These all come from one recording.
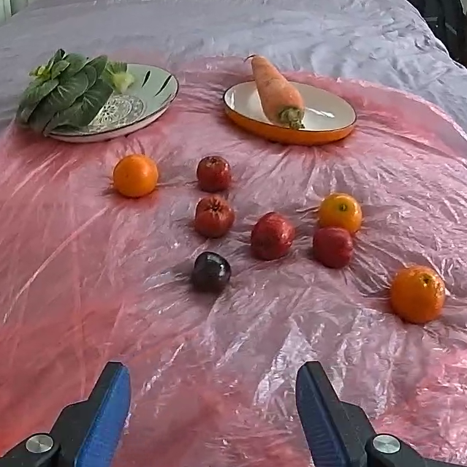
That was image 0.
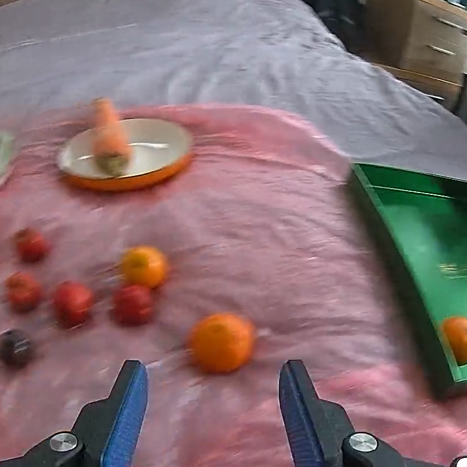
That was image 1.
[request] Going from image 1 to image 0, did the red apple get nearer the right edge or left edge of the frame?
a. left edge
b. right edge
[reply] b.
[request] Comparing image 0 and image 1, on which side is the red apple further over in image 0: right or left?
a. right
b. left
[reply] a.
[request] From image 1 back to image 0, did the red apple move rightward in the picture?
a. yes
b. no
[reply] a.
